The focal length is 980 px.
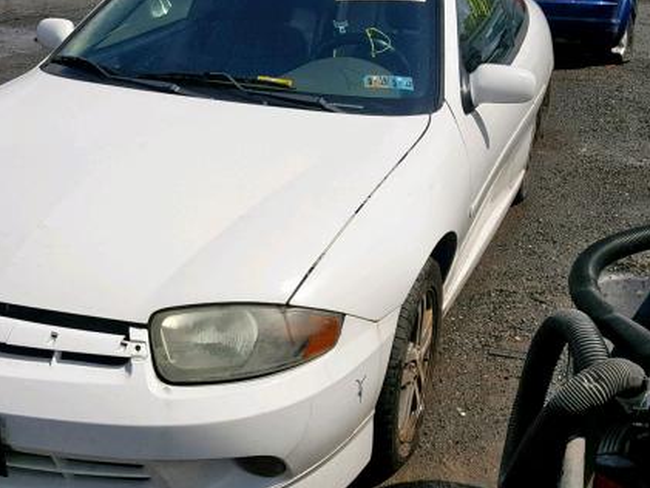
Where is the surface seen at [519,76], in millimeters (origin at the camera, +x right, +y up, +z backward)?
(715, 618, -3648)

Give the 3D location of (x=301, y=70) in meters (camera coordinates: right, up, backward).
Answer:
(-0.09, 0.65, -3.63)

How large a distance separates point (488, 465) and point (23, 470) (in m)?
1.54

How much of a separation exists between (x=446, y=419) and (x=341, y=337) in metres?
1.13

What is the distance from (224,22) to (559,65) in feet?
22.0

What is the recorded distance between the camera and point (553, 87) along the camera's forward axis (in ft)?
29.0

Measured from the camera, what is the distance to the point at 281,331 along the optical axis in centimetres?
242

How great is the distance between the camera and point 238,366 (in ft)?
7.80

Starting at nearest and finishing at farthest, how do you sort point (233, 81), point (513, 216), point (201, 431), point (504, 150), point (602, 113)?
point (201, 431) → point (233, 81) → point (504, 150) → point (513, 216) → point (602, 113)

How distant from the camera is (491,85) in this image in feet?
11.9

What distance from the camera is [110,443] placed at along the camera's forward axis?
228 cm

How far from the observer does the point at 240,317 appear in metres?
2.42

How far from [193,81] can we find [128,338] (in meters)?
1.48

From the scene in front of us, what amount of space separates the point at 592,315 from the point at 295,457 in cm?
86

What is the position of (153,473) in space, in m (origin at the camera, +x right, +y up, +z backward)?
(-0.42, -0.56, -2.37)

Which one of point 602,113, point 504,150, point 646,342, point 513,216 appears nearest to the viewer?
point 646,342

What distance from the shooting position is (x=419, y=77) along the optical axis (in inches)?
141

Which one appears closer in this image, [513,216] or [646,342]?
[646,342]

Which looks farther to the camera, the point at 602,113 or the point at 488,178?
the point at 602,113

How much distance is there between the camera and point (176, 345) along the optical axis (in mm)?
2368

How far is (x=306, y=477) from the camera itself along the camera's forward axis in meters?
2.53

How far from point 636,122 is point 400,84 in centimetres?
472

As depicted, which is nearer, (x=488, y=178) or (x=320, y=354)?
(x=320, y=354)
